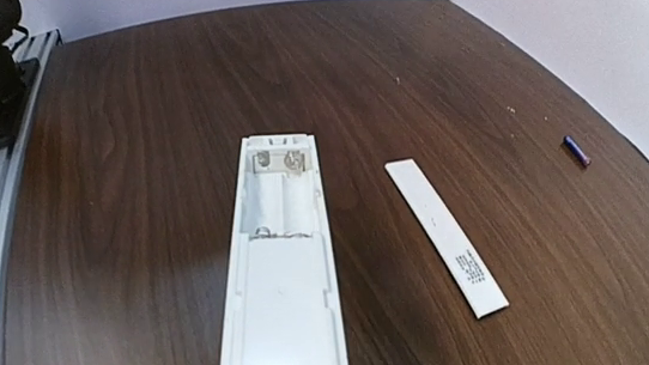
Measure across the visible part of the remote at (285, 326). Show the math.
Physical size: about 2.8 cm
Endpoints: (223, 326), (343, 326)
Apparent size = 343 - 223 = 120 px
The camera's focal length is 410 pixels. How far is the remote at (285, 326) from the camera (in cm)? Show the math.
Depth = focal length * physical size / apparent size = 410 * 2.8 / 120 = 9.6 cm
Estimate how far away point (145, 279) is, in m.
0.264
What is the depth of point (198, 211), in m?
0.301
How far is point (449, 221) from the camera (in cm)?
29.5
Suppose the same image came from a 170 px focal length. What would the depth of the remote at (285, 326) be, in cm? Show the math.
Depth = focal length * physical size / apparent size = 170 * 2.8 / 120 = 4.0 cm
